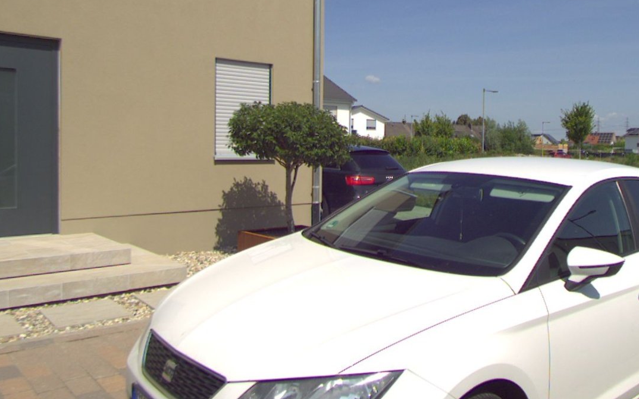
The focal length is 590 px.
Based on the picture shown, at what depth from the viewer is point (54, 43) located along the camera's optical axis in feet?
22.8

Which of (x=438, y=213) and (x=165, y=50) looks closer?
(x=438, y=213)

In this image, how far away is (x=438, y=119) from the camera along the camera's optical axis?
7730 cm

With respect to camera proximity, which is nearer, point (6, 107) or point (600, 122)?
point (6, 107)

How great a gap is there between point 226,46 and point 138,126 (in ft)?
5.43

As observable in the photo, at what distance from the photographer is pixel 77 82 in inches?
278

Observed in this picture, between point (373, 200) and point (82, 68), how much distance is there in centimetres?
481

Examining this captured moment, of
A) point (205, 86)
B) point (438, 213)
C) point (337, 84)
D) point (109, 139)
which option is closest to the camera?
point (438, 213)

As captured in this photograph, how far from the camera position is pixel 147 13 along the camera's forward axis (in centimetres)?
750

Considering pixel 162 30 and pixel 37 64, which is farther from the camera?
pixel 162 30

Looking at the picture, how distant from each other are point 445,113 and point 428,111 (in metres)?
14.8

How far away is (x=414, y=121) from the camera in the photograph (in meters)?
64.4

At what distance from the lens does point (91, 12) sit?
7097 millimetres

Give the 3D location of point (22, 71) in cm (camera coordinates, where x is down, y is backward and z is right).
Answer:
(-139, -681, -331)

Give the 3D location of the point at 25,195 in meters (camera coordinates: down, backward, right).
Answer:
(-0.06, -6.92, -3.29)

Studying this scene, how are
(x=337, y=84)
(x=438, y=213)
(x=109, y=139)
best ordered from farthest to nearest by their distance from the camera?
(x=337, y=84) → (x=109, y=139) → (x=438, y=213)

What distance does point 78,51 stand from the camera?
703cm

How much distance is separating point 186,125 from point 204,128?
26cm

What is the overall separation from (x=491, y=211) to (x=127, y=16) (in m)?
5.42

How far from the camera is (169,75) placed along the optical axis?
774cm

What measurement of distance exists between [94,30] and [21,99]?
1.12 metres

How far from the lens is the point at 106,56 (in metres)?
7.23

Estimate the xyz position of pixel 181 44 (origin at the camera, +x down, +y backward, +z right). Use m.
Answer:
(-1.96, -7.77, -1.80)
